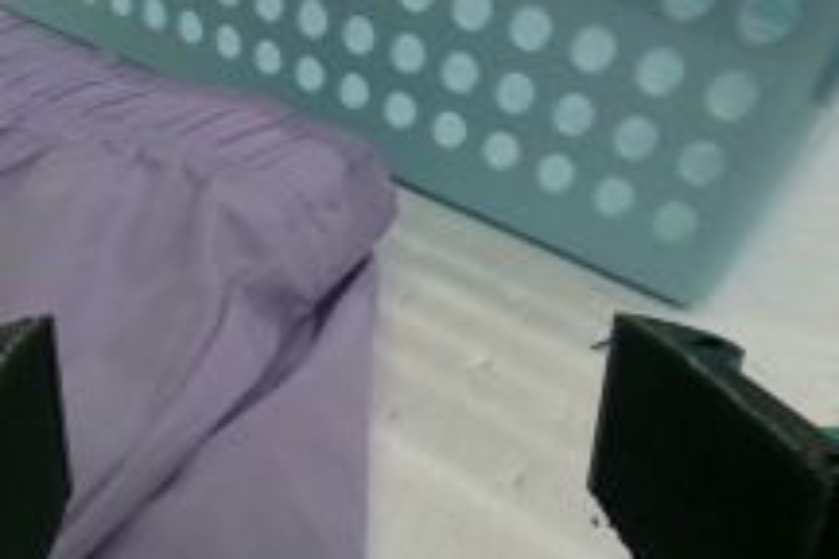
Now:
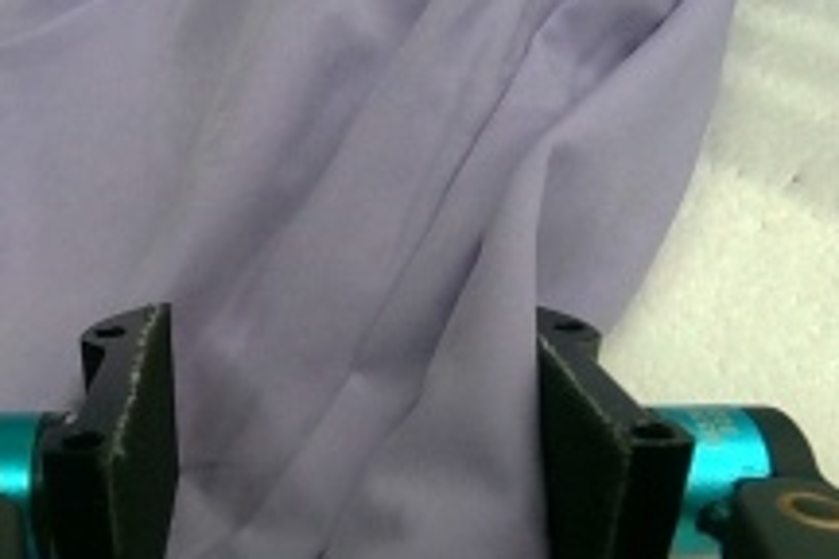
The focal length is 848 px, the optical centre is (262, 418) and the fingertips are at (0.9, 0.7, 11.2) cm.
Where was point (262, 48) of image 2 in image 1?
[31, 277]
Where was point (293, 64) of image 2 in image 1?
[51, 282]
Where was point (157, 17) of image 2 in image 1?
out of view
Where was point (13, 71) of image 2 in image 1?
out of view
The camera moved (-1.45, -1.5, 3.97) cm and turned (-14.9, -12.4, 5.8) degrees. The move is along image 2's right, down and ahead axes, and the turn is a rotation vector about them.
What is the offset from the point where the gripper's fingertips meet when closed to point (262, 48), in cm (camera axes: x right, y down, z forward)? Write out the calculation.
Match in image 1: (31, 277)
Lens distortion: small
With the camera's turn undone = (31, 277) rotated by (14.9, 12.4, -5.8) degrees = (186, 61)
Shift in x = 186 − 262 = -76 px
Pixels from centre = 186 − 262 = -76 px
Depth = (focal length × move right − pixels from centre × move ahead) ÷ shift = (848 × (-1.45) − (-76) × 3.97) ÷ (-76) = (-1229.6 − (-301.72)) ÷ (-76) = -927.88 ÷ (-76) = 12.2 cm
Right of the camera = (x − centre x) × depth ÷ focal length = (262 − 262) × 12.2 ÷ 848 = 0.0 cm
Down from the camera = (y − centre y) × depth ÷ focal length = (48 − 418) × 12.2 ÷ 848 = -5.3 cm
Offset = (right, down, depth) − fingertips = (0.0, -5.3, 12.2) − (0.9, 0.7, 11.2) = (-0.9, -6.0, 1.0) cm
Would the fingertips close on that exact spot? no
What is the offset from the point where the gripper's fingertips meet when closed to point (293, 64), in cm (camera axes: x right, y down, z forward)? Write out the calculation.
Match in image 1: (51, 282)
Lens distortion: small
With the camera's turn undone = (51, 282) rotated by (14.9, 12.4, -5.8) degrees = (206, 63)
Shift in x = 206 − 293 = -87 px
Pixels from centre = 206 − 262 = -56 px
Depth = (focal length × move right − pixels from centre × move ahead) ÷ shift = (848 × (-1.45) − (-56) × 3.97) ÷ (-87) = (-1229.6 − (-222.32)) ÷ (-87) = -1007.28 ÷ (-87) = 11.6 cm
Right of the camera = (x − centre x) × depth ÷ focal length = (293 − 262) × 11.6 ÷ 848 = 0.4 cm
Down from the camera = (y − centre y) × depth ÷ focal length = (64 − 418) × 11.6 ÷ 848 = -4.8 cm
Offset = (right, down, depth) − fingertips = (0.4, -4.8, 11.6) − (0.9, 0.7, 11.2) = (-0.5, -5.5, 0.4) cm
Would the fingertips close on that exact spot? no
